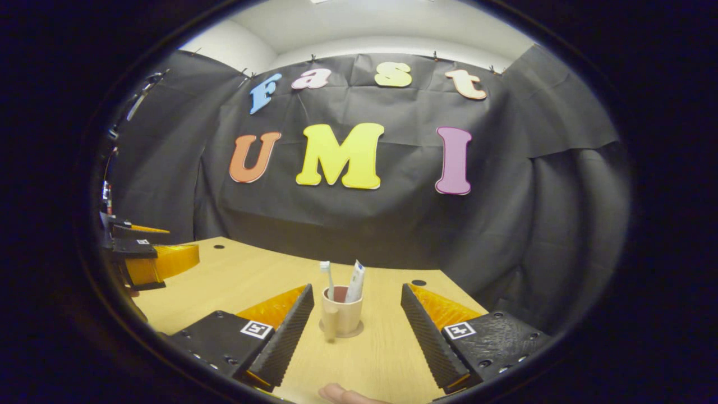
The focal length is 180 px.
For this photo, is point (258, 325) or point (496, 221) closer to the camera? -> Point (258, 325)
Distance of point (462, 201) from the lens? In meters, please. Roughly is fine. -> Around 0.64 m
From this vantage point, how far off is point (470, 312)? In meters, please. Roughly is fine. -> Around 0.08 m
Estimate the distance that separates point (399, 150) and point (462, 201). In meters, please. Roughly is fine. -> Around 0.34 m
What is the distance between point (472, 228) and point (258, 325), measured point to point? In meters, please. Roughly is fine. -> Around 0.77 m
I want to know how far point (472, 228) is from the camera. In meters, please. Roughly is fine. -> Around 0.64 m
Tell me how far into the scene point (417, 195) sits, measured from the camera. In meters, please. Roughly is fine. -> Around 0.67 m
